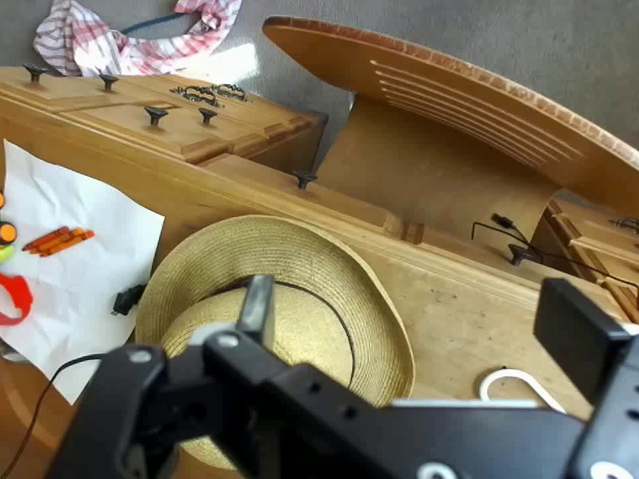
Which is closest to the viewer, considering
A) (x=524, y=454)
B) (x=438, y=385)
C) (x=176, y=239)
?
(x=524, y=454)

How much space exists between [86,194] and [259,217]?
0.234 m

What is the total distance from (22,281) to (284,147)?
0.457 metres

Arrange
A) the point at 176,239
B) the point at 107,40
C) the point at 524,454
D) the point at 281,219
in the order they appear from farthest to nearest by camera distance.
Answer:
the point at 107,40 → the point at 176,239 → the point at 281,219 → the point at 524,454

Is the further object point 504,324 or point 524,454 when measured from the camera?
point 504,324

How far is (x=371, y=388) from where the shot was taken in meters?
0.526

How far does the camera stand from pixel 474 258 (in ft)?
1.698

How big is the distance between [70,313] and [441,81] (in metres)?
0.534

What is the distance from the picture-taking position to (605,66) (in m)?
1.050

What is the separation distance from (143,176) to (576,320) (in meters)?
0.509

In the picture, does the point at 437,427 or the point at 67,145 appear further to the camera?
the point at 67,145

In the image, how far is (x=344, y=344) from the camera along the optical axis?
48.0 centimetres

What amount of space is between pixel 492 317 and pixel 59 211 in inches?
20.38

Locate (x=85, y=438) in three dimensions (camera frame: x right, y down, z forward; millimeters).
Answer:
(-40, 34, 83)

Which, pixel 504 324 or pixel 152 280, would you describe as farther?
pixel 152 280

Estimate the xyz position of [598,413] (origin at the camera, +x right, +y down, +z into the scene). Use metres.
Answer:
(0.048, 0.030, 0.085)

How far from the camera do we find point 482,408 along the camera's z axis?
0.096m

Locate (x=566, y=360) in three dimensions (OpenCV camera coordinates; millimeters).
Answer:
(72, 35, 144)

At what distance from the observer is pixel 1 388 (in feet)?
2.452

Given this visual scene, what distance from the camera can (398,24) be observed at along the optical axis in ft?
3.701

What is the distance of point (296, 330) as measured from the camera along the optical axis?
44.9 centimetres

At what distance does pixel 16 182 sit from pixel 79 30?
76.2 centimetres

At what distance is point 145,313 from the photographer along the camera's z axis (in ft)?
1.793
